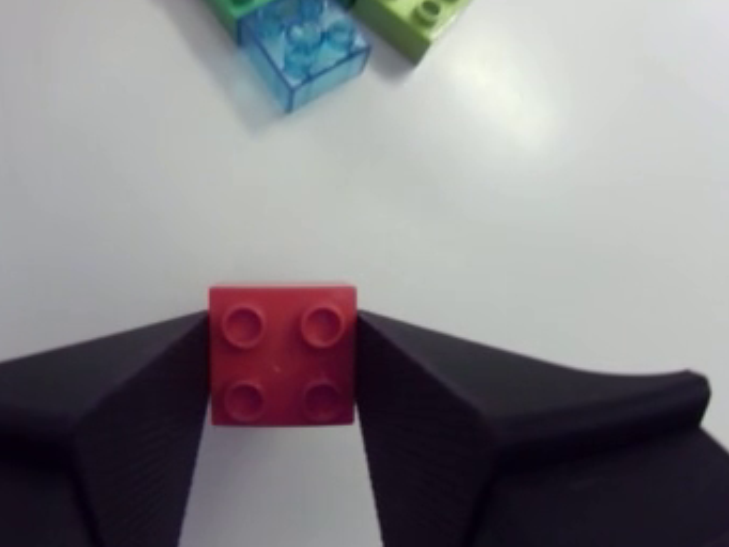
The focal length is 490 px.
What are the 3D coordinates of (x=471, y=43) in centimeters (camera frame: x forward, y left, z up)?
(16.8, -4.4, 8.6)

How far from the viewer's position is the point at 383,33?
0.514ft

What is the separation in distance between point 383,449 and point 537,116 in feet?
0.460

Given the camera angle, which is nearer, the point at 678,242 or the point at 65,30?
the point at 65,30

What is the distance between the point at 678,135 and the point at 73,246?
0.255 m

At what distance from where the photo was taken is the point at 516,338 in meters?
0.165

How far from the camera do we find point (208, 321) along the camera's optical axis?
0.099 m

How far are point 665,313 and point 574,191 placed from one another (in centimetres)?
7.1

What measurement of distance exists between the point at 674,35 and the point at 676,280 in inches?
4.96

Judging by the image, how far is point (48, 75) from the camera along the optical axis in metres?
0.136

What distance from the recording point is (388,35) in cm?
15.6

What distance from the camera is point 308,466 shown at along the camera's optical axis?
149 mm

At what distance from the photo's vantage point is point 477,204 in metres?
0.165

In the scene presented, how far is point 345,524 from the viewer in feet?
0.495

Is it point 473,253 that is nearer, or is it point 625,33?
point 473,253

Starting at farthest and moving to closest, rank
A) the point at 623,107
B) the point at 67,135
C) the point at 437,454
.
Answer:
the point at 623,107
the point at 67,135
the point at 437,454

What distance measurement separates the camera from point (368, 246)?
0.513 feet

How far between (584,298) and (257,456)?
128 millimetres

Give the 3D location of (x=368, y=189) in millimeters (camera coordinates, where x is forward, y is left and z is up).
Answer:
(157, -2, 27)

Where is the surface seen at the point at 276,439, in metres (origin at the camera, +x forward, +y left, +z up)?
(0.148, 0.026, -0.054)

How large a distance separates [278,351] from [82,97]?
11.6cm

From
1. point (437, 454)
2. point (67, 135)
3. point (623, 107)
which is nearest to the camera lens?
point (437, 454)

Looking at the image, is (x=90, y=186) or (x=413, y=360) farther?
(x=90, y=186)
